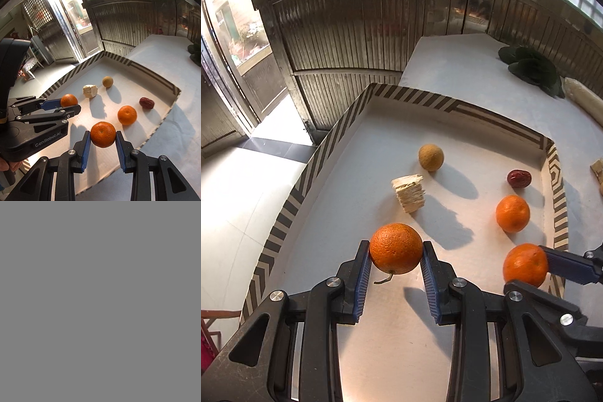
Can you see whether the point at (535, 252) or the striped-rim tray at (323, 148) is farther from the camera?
The more distant is the striped-rim tray at (323, 148).
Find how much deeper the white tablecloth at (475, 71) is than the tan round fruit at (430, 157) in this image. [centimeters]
by 11.6 cm
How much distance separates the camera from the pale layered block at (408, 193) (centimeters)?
It's about 13.8 cm away.
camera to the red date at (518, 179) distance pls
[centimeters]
Depth: 15.8 cm.
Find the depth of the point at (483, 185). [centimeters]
Looks like 17.1 cm.
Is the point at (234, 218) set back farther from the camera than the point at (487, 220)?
yes
